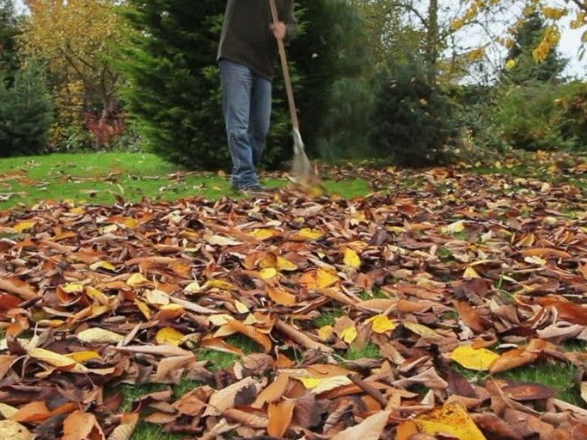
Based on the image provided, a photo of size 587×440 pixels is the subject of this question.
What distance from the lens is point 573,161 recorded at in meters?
7.88

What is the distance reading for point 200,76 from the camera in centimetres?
714

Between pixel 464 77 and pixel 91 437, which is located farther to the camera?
pixel 464 77

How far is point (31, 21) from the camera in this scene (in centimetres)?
2288

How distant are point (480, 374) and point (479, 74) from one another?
13.9m

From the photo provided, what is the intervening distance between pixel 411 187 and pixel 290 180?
1225 millimetres

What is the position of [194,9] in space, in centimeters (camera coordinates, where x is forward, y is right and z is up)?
(710, -115, 244)

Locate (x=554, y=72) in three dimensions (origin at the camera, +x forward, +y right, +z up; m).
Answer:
(24.15, 9.36, 5.34)

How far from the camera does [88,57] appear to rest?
21.6 m

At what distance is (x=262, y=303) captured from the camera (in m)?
2.06

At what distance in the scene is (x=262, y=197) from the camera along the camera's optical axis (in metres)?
4.50

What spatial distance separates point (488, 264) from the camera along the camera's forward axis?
2.62m

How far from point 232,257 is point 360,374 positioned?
1133mm

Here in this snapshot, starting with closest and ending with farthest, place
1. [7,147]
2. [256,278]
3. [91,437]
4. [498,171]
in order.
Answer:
[91,437] < [256,278] < [498,171] < [7,147]

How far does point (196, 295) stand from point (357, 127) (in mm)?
5959

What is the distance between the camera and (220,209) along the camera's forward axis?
12.7 feet

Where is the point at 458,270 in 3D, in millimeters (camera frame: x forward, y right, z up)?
(2578, 648, -202)

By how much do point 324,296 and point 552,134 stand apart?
8583 mm

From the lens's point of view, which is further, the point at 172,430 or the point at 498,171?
the point at 498,171

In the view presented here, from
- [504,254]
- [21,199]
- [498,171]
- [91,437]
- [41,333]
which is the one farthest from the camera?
[498,171]

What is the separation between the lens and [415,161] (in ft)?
25.2

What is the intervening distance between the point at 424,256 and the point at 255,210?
4.12 ft
